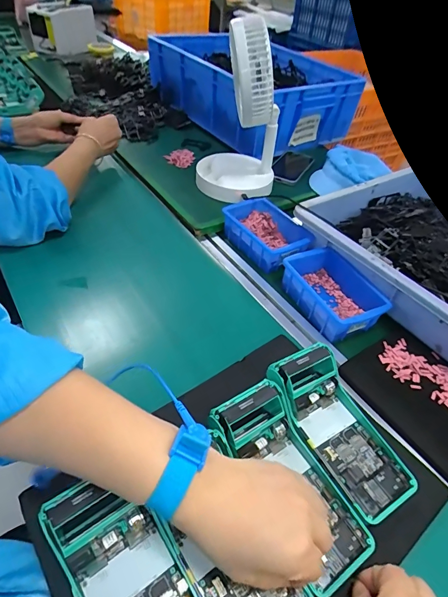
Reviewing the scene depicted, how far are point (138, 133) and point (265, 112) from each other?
0.383 meters

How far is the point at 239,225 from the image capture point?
602 mm

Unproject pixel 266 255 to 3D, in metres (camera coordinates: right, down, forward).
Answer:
(0.068, -0.068, 0.582)

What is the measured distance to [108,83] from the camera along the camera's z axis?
3.208 ft

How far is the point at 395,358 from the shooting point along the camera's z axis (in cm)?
47.9

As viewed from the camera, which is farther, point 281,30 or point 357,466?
point 281,30

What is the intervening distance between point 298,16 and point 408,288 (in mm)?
1450

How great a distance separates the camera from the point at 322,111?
80.5 centimetres

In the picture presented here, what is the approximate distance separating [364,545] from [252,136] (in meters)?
0.716

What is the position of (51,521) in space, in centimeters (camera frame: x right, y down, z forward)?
(-12.7, 16.4, 26.9)

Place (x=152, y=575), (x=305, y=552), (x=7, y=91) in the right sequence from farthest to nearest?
(x=7, y=91)
(x=152, y=575)
(x=305, y=552)

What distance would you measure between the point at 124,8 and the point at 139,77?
120.2cm

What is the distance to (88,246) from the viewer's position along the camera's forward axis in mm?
671

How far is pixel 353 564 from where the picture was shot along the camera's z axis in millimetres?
309

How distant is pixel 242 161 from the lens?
2.378ft

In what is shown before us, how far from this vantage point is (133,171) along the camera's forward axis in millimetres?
778

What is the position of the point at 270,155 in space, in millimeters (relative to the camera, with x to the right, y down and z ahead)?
(90, -276, 702)

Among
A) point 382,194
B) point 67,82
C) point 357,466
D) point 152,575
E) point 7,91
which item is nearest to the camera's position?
point 152,575

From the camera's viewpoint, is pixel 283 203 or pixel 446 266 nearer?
pixel 446 266

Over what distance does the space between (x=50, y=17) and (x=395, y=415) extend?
1395 millimetres

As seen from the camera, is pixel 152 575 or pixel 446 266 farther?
pixel 446 266

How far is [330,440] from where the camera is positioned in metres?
0.387

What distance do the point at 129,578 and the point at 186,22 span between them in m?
2.586
